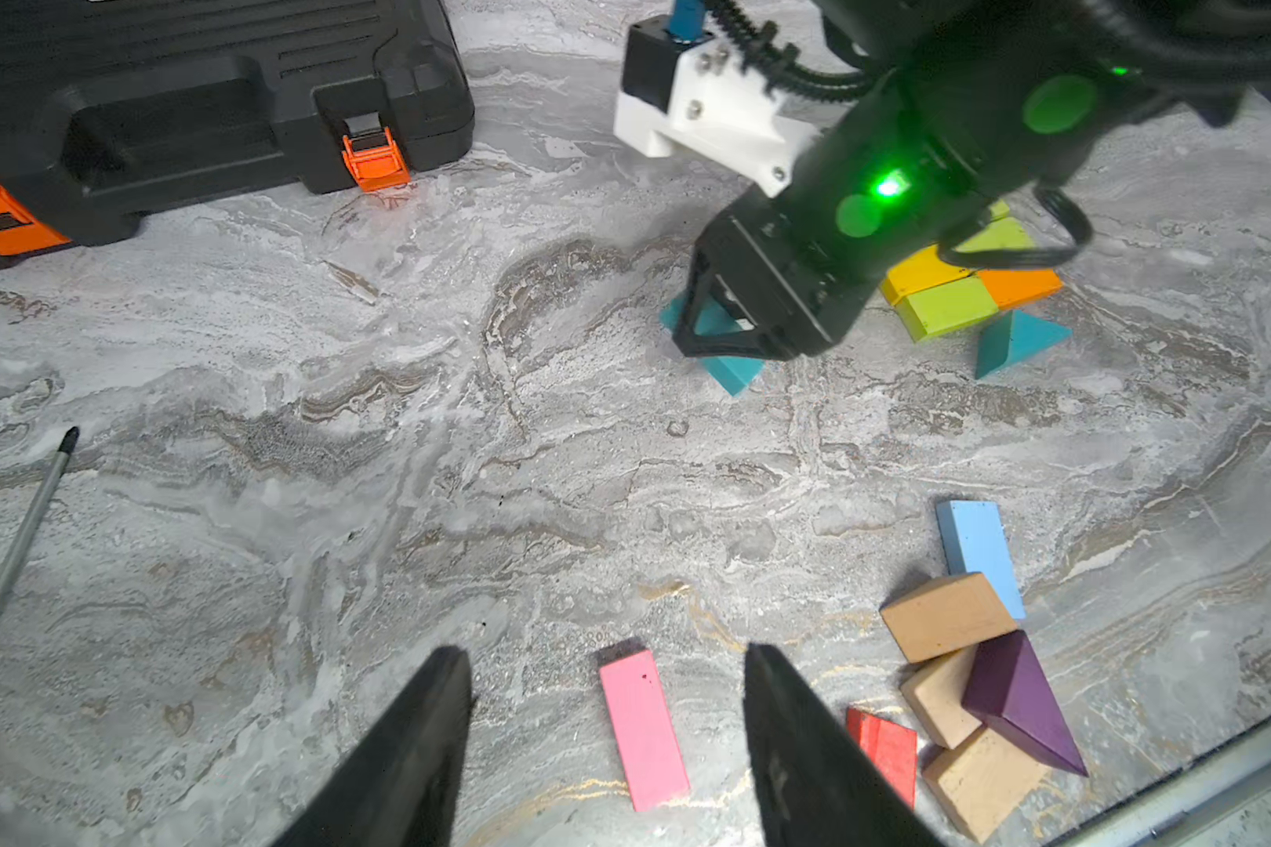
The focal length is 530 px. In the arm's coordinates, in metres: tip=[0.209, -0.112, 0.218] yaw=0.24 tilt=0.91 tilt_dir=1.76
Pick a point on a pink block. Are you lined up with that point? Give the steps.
Pink block: pixel (641, 727)
Going straight down, the gripper lands at: (587, 655)
Offset right in the picture ≈ 0.028 m
Offset up in the picture ≈ -0.029 m
Picture right, in the arm's axes = (cos(yaw), sin(yaw)) = (cos(0.24), sin(0.24)) = (0.971, 0.238)
Picture up, in the arm's axes = (-sin(yaw), cos(yaw)) = (-0.238, 0.971)
Move = offset right * picture right + offset up * picture up = 0.028 * (0.971, 0.238) + (-0.029) * (-0.238, 0.971) = (0.034, -0.021) m
Goal = tip + move = (0.209, -0.112) + (0.034, -0.021) = (0.243, -0.133) m
Length of the move = sqrt(0.034^2 + (-0.021)^2) = 0.040 m
Lined up (within 0.02 m)? 0.040 >= 0.02, so no
